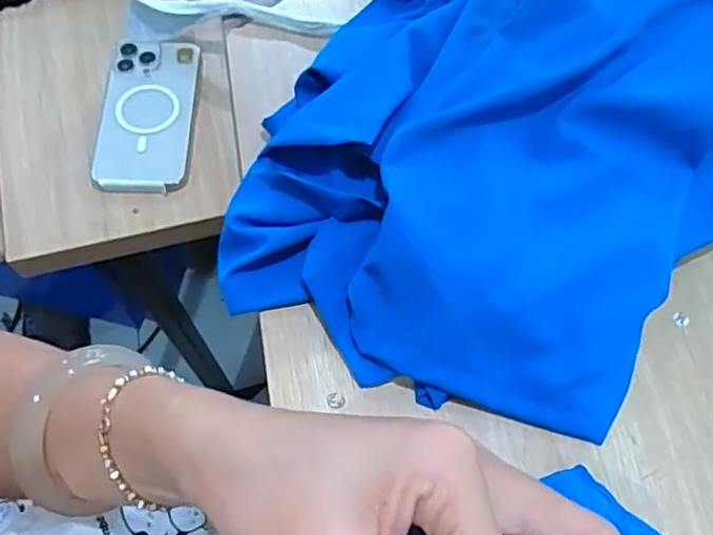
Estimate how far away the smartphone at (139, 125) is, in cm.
53.7
